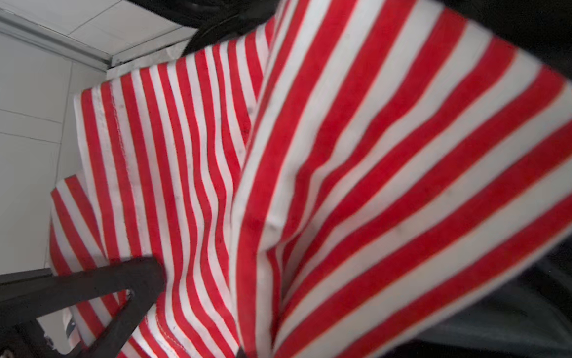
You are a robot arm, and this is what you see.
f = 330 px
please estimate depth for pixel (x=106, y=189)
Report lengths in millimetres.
About 148mm.
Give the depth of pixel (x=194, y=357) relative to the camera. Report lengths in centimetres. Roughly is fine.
Close to 16cm.
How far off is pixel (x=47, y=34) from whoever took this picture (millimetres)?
Looks like 598mm.
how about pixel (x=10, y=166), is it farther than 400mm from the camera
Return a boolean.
True
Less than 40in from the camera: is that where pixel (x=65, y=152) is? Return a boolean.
True
